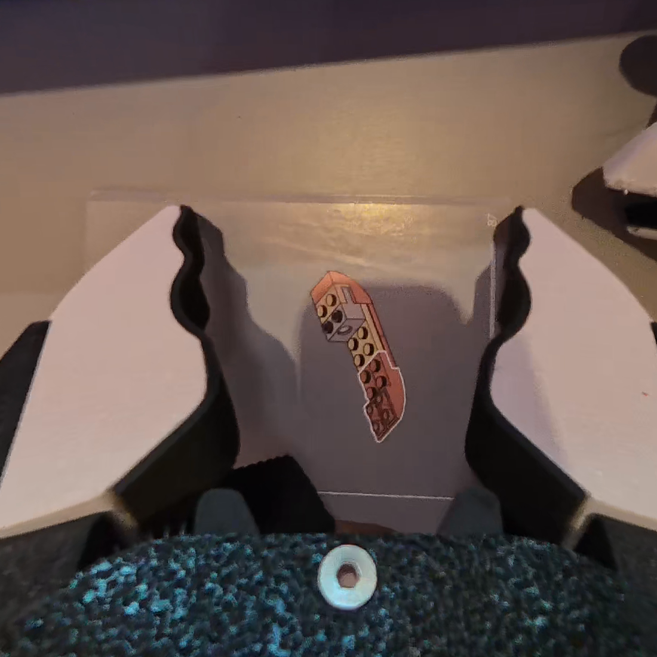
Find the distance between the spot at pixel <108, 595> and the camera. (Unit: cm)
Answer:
5.4 cm
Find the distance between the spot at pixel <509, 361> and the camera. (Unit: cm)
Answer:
7.9 cm
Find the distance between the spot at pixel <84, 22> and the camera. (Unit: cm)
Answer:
13.7 cm
